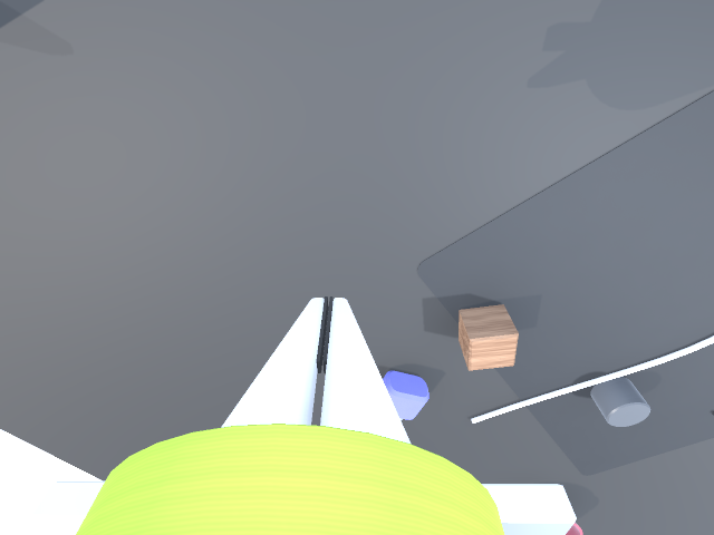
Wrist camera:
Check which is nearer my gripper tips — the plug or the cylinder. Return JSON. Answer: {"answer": "plug"}
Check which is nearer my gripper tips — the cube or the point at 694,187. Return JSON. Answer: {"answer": "cube"}
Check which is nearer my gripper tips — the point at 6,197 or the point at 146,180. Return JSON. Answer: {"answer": "point at 146,180"}
